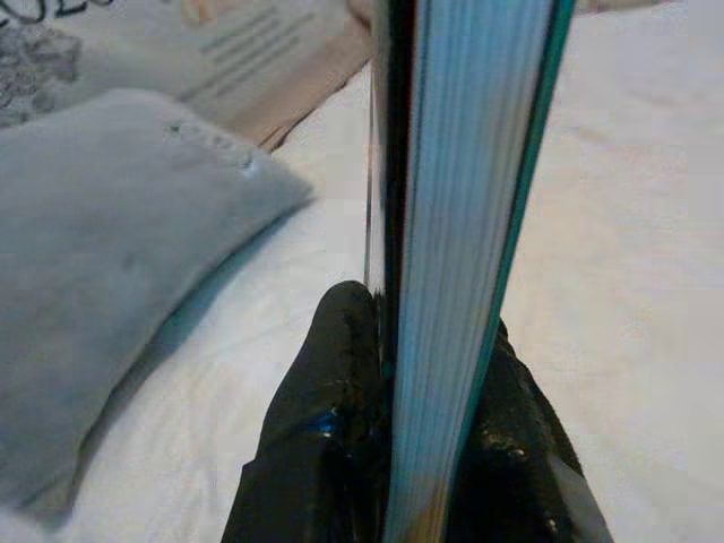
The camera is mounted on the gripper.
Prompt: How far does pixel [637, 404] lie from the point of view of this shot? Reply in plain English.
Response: Measured from the camera, pixel [637, 404] is 10.5 in away.

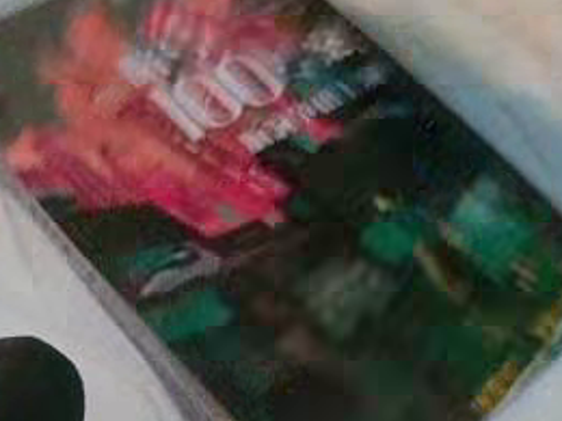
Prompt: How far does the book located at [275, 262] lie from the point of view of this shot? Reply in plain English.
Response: Measured from the camera, the book located at [275, 262] is 10.0 in away.

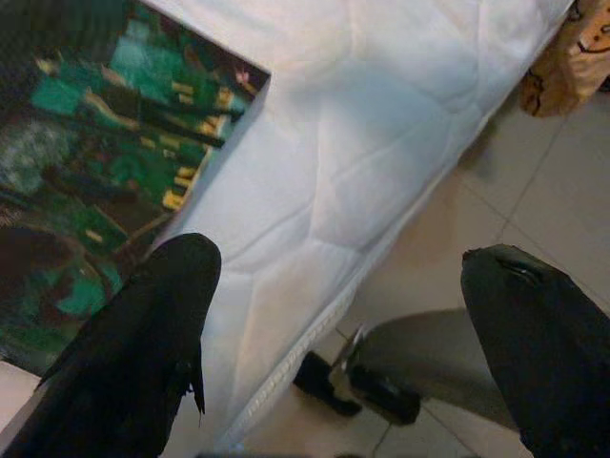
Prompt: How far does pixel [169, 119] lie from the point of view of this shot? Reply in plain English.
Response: Measured from the camera, pixel [169, 119] is 6.3 in away.

